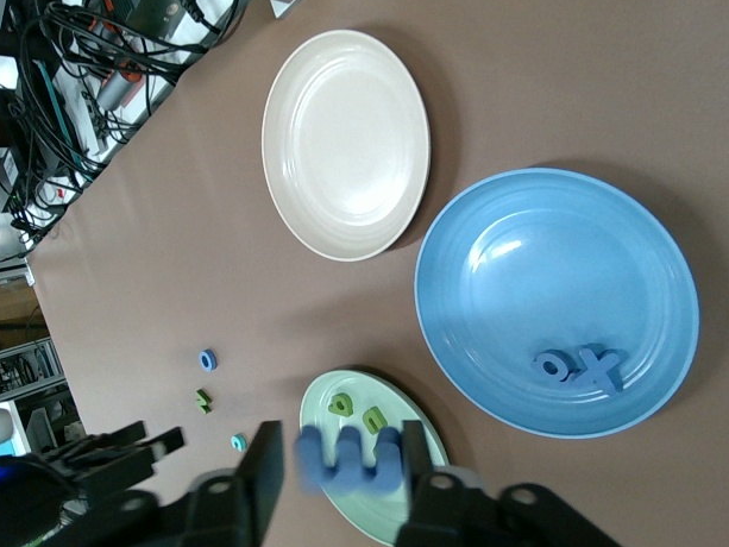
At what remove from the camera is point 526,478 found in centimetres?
38.9

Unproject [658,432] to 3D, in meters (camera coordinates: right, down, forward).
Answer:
(0.204, 0.110, 0.313)

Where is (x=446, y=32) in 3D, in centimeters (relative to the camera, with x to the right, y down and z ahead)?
(6.2, -18.3, 34.6)

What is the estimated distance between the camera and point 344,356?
19.75 inches

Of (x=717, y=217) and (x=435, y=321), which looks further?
(x=435, y=321)

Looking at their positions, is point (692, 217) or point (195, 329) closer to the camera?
point (692, 217)

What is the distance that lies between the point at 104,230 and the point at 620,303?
0.852 meters

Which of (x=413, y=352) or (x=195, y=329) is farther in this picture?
(x=195, y=329)

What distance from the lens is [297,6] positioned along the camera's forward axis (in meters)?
0.432

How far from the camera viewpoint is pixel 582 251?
0.314 m

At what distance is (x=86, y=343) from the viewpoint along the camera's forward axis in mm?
1060

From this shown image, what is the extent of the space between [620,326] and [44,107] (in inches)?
38.41

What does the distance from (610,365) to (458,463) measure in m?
0.186

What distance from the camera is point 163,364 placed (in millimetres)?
810

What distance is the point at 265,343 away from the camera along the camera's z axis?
59.2cm

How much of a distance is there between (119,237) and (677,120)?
81.9cm

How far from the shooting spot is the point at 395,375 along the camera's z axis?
460 millimetres

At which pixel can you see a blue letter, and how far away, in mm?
[350, 461], 152 mm
